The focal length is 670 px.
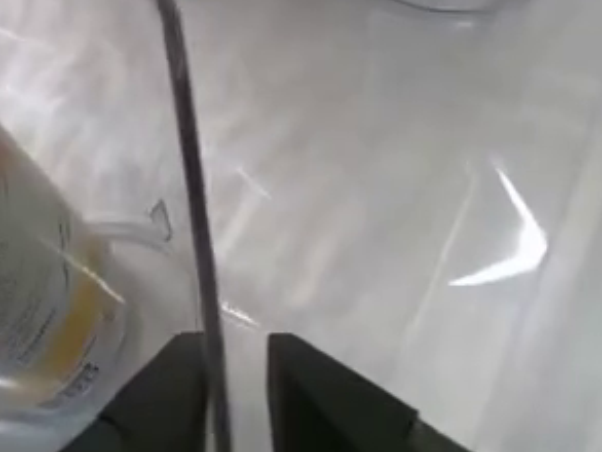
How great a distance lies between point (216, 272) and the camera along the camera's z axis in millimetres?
174

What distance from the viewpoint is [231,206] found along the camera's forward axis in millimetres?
180

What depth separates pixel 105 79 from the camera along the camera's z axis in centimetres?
19.2

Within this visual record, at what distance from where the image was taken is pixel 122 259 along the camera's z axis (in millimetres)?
175

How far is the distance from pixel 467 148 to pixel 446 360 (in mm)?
55

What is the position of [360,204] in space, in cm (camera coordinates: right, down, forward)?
(1.5, -0.5, 17.9)

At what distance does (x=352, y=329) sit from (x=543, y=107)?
0.252 ft

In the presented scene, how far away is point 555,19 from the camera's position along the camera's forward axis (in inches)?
7.64

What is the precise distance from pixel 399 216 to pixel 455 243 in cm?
1.5

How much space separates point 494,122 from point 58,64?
125 millimetres

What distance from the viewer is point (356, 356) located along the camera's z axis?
16.7cm

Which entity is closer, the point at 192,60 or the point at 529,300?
the point at 529,300

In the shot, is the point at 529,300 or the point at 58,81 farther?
the point at 58,81

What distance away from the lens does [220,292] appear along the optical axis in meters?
0.173

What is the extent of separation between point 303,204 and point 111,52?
0.246 ft

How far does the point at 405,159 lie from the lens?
0.183 metres

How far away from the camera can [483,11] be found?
0.195m

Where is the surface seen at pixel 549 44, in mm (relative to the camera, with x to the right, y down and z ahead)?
(65, -48, 192)

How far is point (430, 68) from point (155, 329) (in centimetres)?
10.2

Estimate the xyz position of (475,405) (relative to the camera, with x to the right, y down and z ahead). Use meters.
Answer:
(0.040, 0.042, 0.164)

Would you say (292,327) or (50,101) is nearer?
(292,327)
